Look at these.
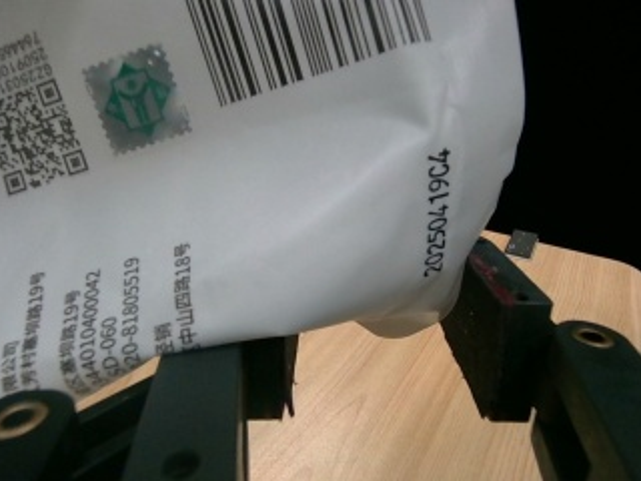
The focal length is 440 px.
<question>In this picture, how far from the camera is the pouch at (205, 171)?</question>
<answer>6.7cm.</answer>
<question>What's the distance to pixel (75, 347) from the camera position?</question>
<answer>Maybe 6.5cm.</answer>
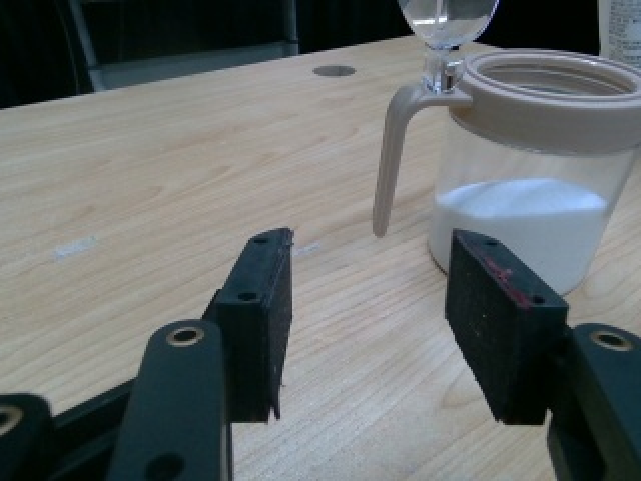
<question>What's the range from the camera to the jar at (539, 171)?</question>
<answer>I'd estimate 16.3cm.</answer>
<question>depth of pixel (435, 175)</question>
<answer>Looks like 30.0cm.</answer>
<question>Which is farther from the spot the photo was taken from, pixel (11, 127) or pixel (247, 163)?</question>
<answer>Pixel (11, 127) is further away.</answer>
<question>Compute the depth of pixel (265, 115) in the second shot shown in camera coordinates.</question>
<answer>About 39.3cm.</answer>
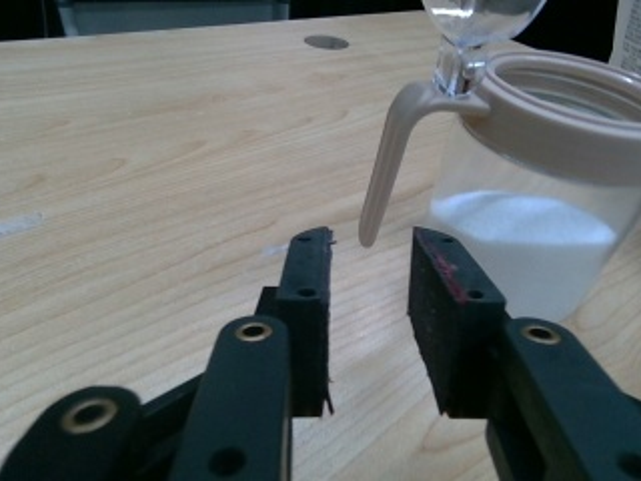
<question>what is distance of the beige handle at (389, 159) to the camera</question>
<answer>16.0cm from the camera.</answer>
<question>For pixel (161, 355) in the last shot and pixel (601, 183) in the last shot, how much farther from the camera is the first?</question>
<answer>by 2.6cm</answer>
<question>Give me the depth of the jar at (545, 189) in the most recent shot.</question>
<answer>Roughly 14.4cm from the viewpoint.</answer>
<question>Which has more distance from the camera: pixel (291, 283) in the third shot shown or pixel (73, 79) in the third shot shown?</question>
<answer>Farther: pixel (73, 79) in the third shot shown</answer>
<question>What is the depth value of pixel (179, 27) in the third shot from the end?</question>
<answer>I'd say 6.5cm.</answer>
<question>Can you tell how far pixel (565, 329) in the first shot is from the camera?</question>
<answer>Its depth is about 6.9cm.</answer>
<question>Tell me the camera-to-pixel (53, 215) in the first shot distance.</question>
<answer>Somewhere near 7.3cm.</answer>
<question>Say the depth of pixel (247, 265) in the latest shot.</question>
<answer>It's 20.2cm away.</answer>
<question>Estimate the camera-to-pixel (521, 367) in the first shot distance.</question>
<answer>Its depth is about 7.1cm.</answer>
